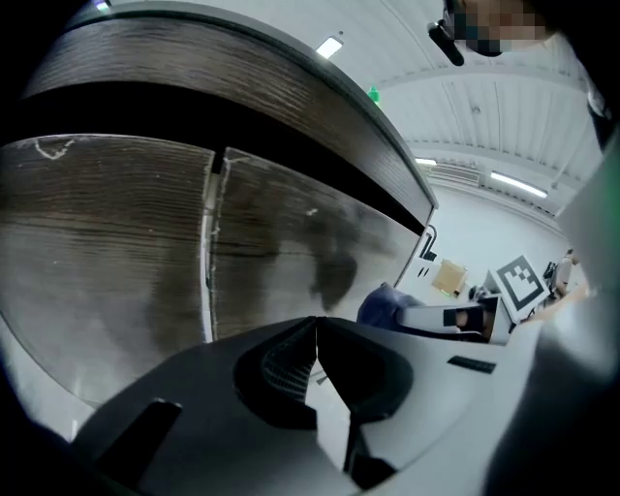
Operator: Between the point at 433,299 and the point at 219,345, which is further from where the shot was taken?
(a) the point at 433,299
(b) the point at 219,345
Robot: a
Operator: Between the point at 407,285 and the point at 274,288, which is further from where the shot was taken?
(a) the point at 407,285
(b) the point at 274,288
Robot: a
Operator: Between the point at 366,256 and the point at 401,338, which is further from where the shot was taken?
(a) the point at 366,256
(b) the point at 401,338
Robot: a
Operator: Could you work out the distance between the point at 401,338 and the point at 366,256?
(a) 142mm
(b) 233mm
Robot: a
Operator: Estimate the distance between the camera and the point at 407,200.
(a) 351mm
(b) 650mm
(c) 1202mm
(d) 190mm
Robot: d
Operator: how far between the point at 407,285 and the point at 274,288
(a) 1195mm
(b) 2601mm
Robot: a
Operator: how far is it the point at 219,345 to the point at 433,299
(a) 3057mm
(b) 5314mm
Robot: a
